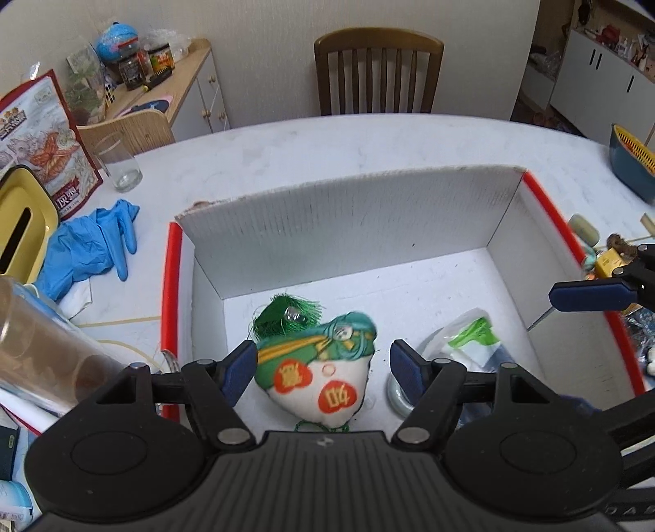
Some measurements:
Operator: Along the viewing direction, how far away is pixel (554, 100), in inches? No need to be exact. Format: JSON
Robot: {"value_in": 69}
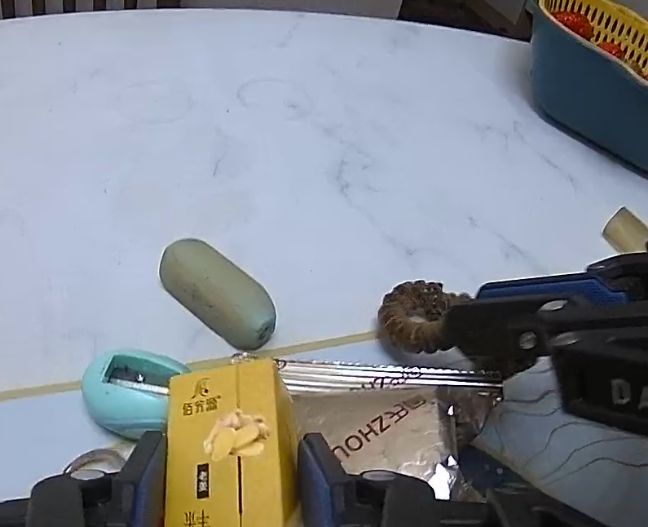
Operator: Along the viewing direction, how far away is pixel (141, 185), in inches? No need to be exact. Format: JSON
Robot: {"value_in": 11}
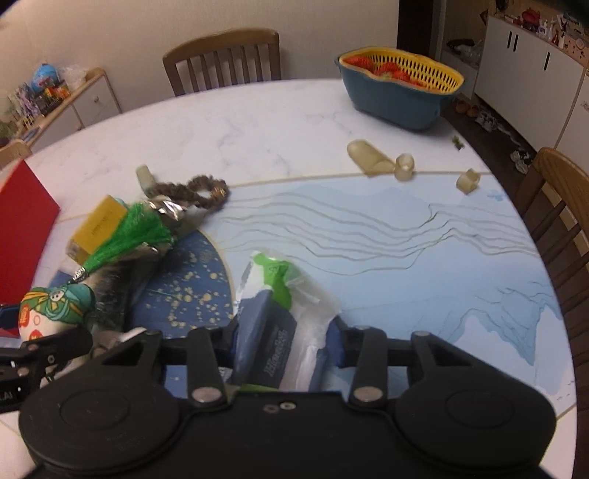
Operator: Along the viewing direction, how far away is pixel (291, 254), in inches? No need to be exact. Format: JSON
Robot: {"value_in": 9}
